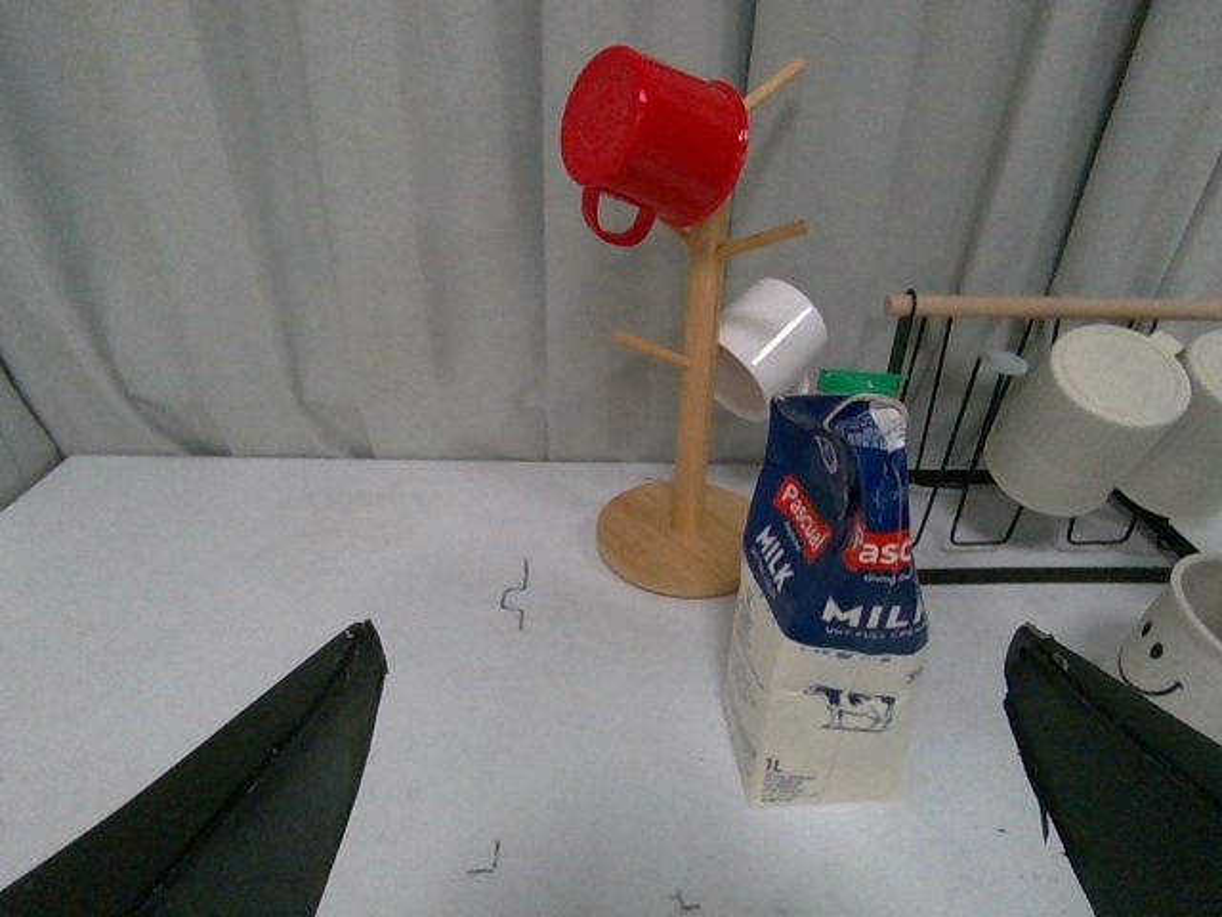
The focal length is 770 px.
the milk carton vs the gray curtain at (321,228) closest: The milk carton
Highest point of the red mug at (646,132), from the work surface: 30.5 centimeters
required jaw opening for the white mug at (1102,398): 7.5 centimeters
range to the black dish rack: 57.6 centimeters
